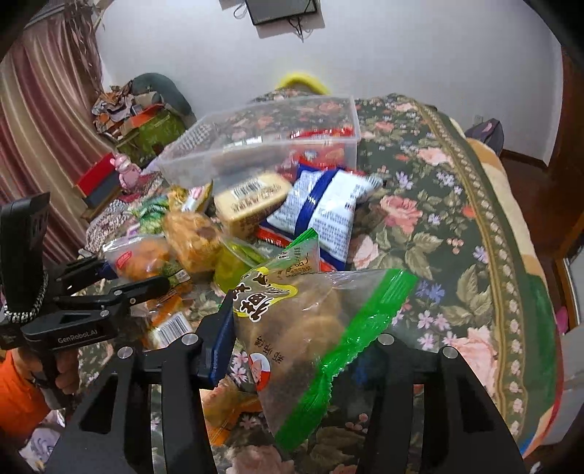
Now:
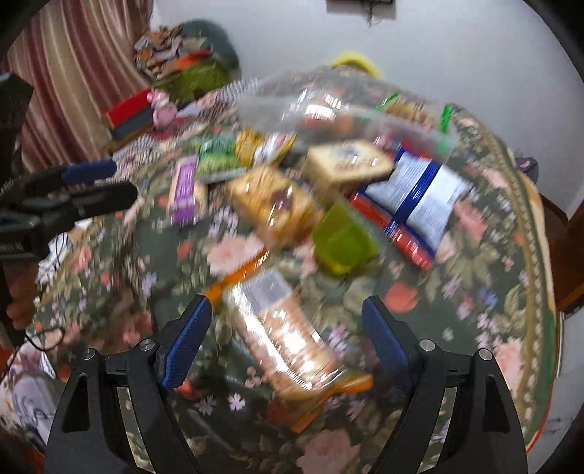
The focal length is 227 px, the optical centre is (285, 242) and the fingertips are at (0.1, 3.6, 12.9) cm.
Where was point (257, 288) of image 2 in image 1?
[167, 330]
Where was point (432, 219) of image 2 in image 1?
[329, 231]
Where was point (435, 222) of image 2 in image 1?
[334, 232]
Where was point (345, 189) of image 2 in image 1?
[247, 224]
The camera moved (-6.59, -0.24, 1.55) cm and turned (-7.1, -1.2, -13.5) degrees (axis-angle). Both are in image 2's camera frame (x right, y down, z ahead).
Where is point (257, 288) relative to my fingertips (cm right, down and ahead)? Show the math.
Match in image 1: (167, 330)
Lens distortion: too large to triangulate
Depth ≈ 11.4 cm
Right of the camera = (x - centre x) · depth / focal length = (257 - 285) · 11.4 / 227 = -1.4 cm
Down from the camera = (y - centre y) · depth / focal length = (288 - 242) · 11.4 / 227 = 2.3 cm
Offset = (right, down, depth) - fingertips = (-1.4, 2.3, 11.4) - (0.1, 3.6, 12.9) = (-1.5, -1.3, -1.5) cm
Between the fingers? maybe
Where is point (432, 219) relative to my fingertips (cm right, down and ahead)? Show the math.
Match in image 1: (329, 231)
Lens distortion: too large to triangulate
Depth ≈ 13.1 cm
Right of the camera ≈ 10.1 cm
Down from the camera ≈ -1.5 cm
Offset = (right, down, depth) - fingertips = (10.1, -1.5, 13.1) - (0.1, 3.6, 12.9) = (10.0, -5.1, 0.2) cm
Between the fingers? no
